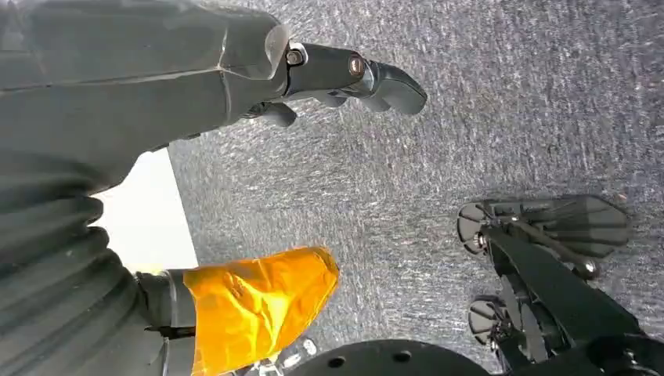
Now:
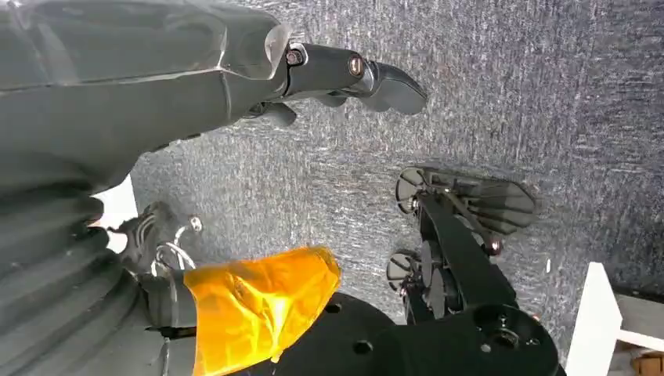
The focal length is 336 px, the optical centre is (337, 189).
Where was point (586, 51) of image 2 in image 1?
[631, 39]
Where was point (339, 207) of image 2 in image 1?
[402, 261]
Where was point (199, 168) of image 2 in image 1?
[258, 246]
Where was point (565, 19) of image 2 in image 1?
[595, 16]
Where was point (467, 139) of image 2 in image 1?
[523, 161]
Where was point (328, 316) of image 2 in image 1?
[395, 364]
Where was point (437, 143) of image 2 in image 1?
[490, 173]
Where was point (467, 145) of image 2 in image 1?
[525, 167]
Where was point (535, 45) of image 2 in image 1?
[570, 49]
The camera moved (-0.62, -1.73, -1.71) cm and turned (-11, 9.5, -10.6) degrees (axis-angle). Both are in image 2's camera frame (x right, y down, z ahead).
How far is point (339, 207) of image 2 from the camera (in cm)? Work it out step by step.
Match in image 1: (402, 261)
Lens distortion: small
With the camera's turn undone = (402, 261) rotated by (11, -9.5, 10.6) degrees = (337, 200)
Disparity in y = 200 - 207 = -7 px, too small to triangulate
Depth: about 78.3 cm
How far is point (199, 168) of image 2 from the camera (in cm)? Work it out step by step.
Match in image 1: (258, 246)
Lens distortion: small
With the camera's turn undone = (258, 246) rotated by (11, -9.5, 10.6) degrees = (194, 161)
Disparity in y = 161 - 168 = -7 px, too small to triangulate
Depth: about 100.3 cm
